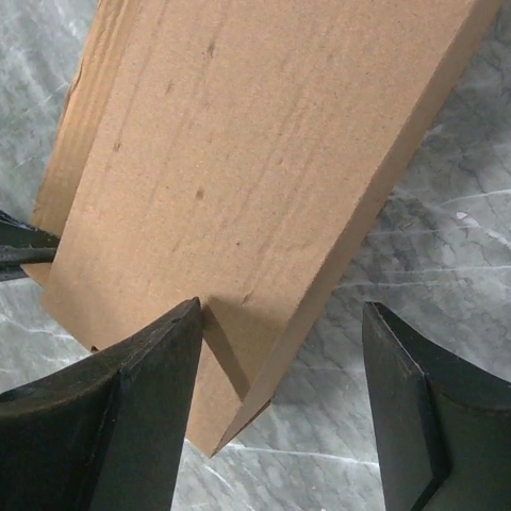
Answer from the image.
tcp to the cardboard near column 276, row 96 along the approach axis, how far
0.035 m along the approach axis.
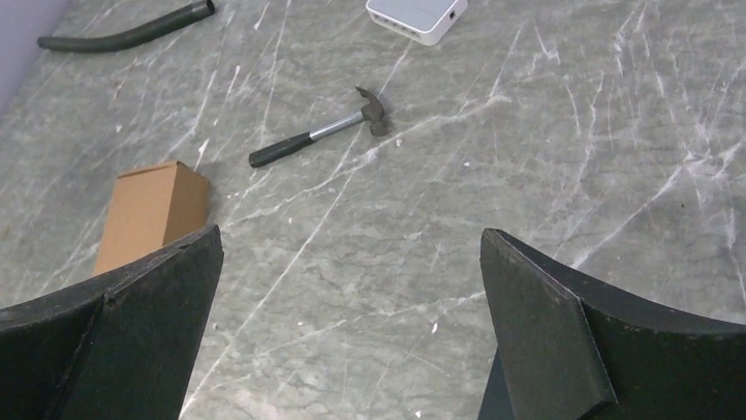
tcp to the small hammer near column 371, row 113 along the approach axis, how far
0.280 m along the approach axis.
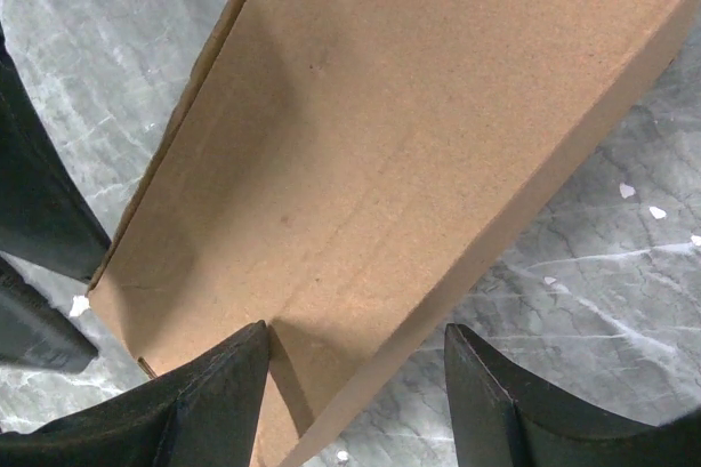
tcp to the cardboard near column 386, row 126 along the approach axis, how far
0.025 m along the approach axis.
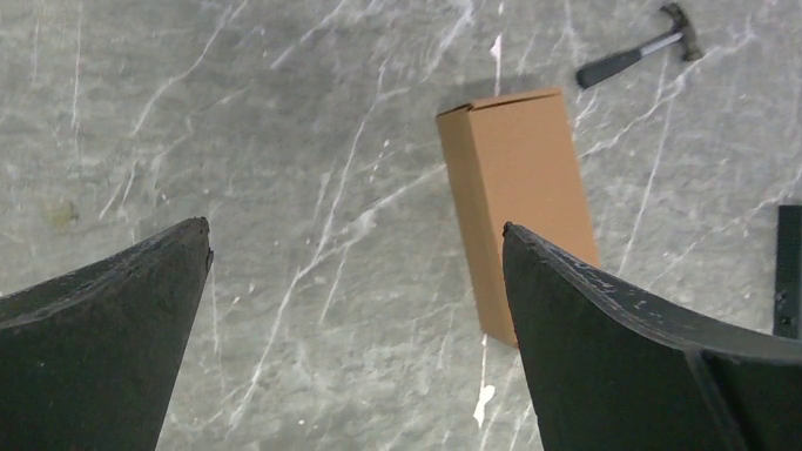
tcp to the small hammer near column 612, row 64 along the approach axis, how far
0.302 m along the approach axis.
